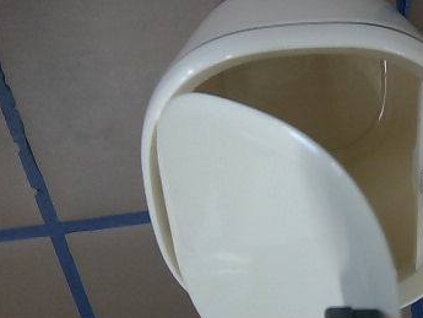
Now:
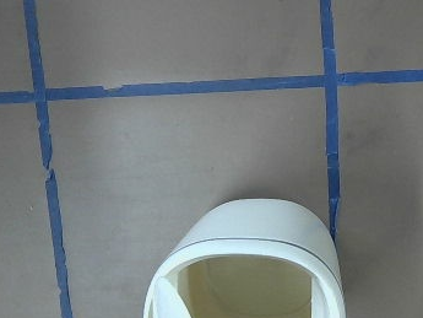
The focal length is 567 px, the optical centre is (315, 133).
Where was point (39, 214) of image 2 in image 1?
out of view
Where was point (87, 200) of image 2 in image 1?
[27, 10]
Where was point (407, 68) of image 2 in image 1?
out of view
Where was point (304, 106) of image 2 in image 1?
out of view
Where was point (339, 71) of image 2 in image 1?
out of view
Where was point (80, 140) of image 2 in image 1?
out of view
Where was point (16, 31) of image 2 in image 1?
out of view
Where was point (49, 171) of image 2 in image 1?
out of view
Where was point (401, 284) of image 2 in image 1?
out of view
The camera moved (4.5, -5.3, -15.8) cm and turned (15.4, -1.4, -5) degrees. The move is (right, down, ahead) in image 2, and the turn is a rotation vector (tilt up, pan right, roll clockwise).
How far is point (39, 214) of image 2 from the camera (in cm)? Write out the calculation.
Same point in image 1: out of view, so can't triangulate
Estimated depth ≈ 49.2 cm
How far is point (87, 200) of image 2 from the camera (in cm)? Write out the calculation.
Same point in image 1: (27, 10)
Lens distortion: small
With the camera's turn undone = (27, 10) rotated by (-15.4, 1.4, 5) degrees = (56, 142)
Disparity in y = 142 - 200 = -58 px
Pixels from centre = 142 - 133 = 9 px
Depth = (focal length · move down - pixels from centre · move ahead) / disparity = (567 · (-5.3) - 9 · (-15.8)) / (-58) = (-3005.1 - (-142.2)) / (-58) = -2862.9 / (-58) = 49.4 cm
